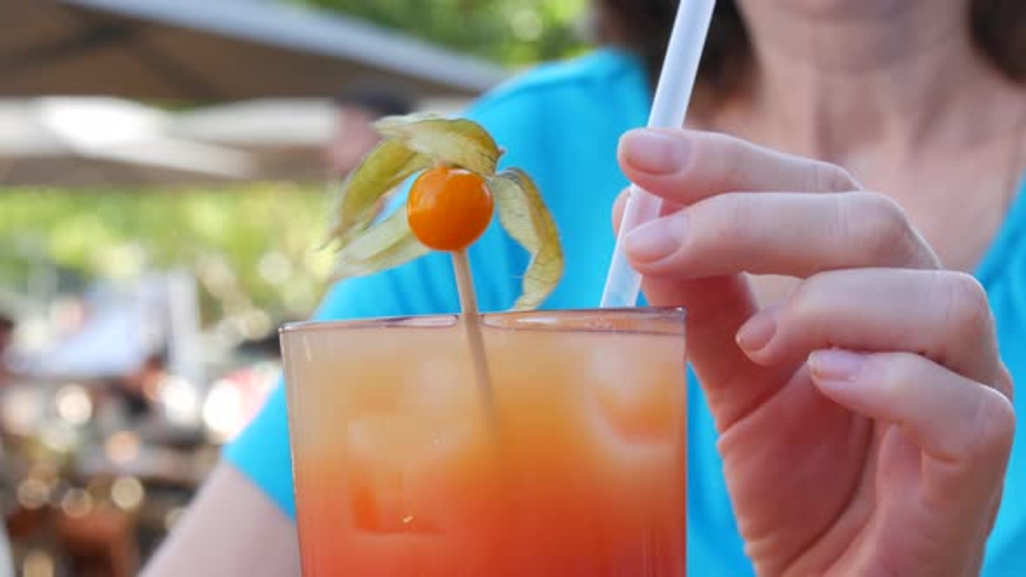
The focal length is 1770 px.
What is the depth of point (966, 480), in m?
0.369
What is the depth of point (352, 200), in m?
0.353
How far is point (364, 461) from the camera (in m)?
0.345
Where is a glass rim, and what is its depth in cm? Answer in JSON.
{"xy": [519, 320], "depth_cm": 33.2}
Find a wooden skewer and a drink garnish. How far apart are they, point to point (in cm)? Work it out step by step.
Wooden skewer: pixel (473, 332), depth ≈ 33.3 cm
Drink garnish: pixel (440, 202), depth ≈ 33.8 cm
Gap across the image ≈ 2.6 cm
Depth gap = 33.8 − 33.3 = 0.5 cm
Distance = √(gap across the image² + depth gap²) = √(2.6² + 0.5²) = 2.6 cm
